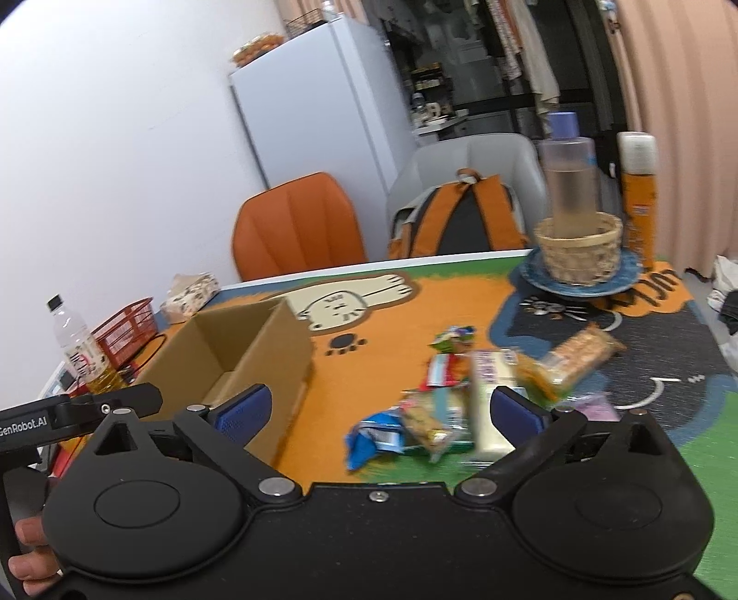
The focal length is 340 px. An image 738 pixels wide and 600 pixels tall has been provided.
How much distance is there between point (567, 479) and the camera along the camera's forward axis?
53mm

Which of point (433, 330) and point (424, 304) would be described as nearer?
point (433, 330)

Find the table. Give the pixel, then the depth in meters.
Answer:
[392,369], 0.374 meters

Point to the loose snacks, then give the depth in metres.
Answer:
(457, 393), 0.287 metres

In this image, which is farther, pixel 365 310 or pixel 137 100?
pixel 137 100

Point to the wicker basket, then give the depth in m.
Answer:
(579, 252), 0.335 m

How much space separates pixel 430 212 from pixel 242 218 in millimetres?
738

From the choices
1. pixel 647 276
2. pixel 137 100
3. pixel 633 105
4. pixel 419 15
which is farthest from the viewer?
pixel 419 15

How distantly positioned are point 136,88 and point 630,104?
6.198ft

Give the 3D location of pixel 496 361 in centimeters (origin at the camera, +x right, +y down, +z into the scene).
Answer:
(10.7, 5.2, 29.7)

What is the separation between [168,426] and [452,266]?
1.696 ft

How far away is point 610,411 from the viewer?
210 millimetres

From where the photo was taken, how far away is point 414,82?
8.727 ft

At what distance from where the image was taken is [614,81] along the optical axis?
66.77 inches

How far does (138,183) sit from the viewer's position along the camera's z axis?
819 millimetres

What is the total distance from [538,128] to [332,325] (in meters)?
3.110

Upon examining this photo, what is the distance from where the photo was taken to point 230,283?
1172mm

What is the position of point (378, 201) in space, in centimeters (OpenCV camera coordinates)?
(-0.1, -37.0, 121.4)

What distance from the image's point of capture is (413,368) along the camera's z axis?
36.6cm

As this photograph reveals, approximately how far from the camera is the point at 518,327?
36.8 cm
